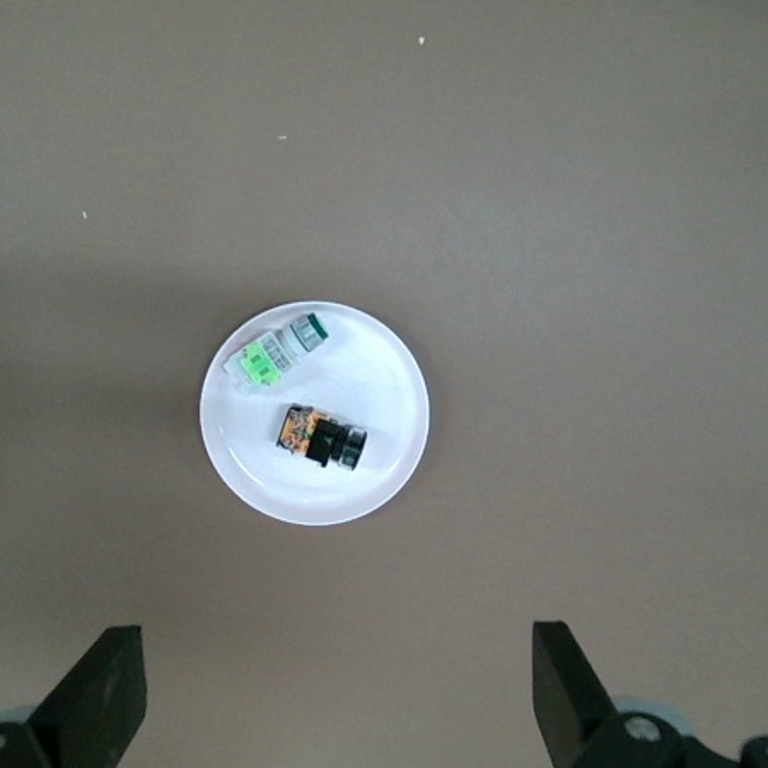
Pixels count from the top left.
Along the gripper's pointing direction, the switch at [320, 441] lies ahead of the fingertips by 361 mm.
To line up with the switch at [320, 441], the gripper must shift left.
